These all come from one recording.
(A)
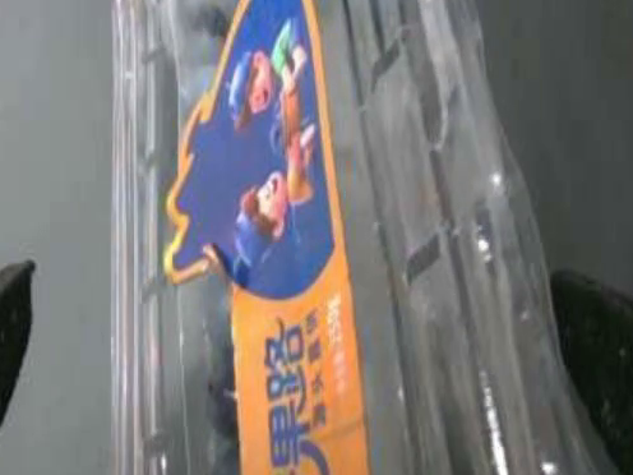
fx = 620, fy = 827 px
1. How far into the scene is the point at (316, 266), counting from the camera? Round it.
5 inches.
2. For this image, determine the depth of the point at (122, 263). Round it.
9 inches.
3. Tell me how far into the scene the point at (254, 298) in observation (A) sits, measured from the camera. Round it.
5 inches.
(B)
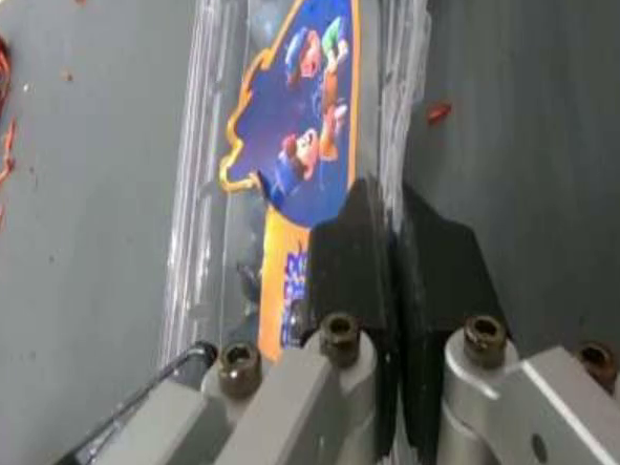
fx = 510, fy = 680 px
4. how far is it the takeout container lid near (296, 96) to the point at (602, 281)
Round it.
4 inches.
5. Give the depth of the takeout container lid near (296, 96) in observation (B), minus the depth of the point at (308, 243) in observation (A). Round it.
2 inches.
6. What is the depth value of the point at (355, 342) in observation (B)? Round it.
4 inches.
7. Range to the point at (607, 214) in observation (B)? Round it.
5 inches.
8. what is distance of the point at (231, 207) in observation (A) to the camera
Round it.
6 inches.
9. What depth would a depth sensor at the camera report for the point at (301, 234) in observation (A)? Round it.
5 inches.
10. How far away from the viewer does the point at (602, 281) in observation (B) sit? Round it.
5 inches.
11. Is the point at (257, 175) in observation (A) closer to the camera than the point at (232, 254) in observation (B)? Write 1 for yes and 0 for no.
1
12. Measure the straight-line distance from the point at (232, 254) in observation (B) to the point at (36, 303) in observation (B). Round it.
6 inches.
